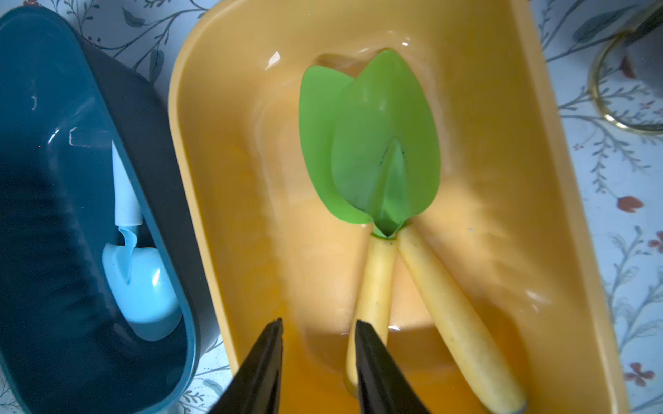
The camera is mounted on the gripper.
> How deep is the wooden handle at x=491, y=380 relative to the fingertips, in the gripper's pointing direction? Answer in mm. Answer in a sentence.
Projected onto the approach axis, the distance from the fingertips to the wooden handle at x=491, y=380 comes to 7 mm.
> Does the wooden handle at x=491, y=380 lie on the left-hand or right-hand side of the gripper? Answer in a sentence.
The wooden handle at x=491, y=380 is positioned to the gripper's right.
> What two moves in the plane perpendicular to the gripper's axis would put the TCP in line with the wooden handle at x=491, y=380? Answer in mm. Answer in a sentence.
Move the gripper 87 mm to the right and 42 mm down.
